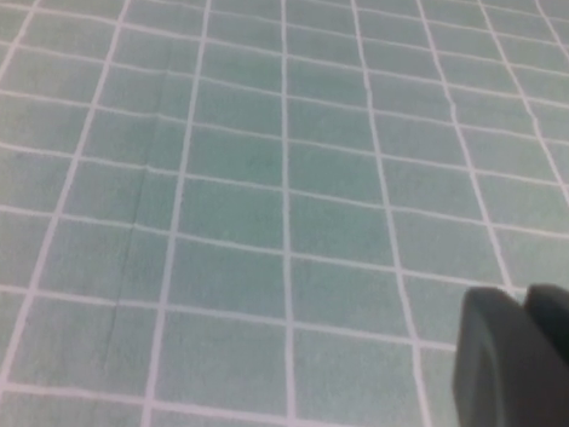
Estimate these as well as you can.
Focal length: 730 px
**Question:** What's the distance from my viewpoint to the spot at (x=553, y=71)? I need it in centimetres. Number only.
**Answer:** 47.2

**Question:** So how far away from us is the spot at (x=280, y=246) in this picture? I need it in centimetres. Number only.
**Answer:** 30.7

**Question:** Do you think the spot at (x=513, y=323) or the spot at (x=125, y=414) is closer to the camera?
**Answer:** spot at (x=513, y=323)

**Question:** Between the spot at (x=299, y=393) and the spot at (x=15, y=90), which is further from where the shot was taken?
**Answer:** spot at (x=15, y=90)

**Question:** Estimate the real-world distance between the spot at (x=553, y=71) and the spot at (x=280, y=246). I need it in centimetres. Number only.
**Answer:** 25.7

**Question:** What's the distance to the spot at (x=469, y=85) from the camera position? I need it in centimetres. Number only.
**Answer:** 43.9

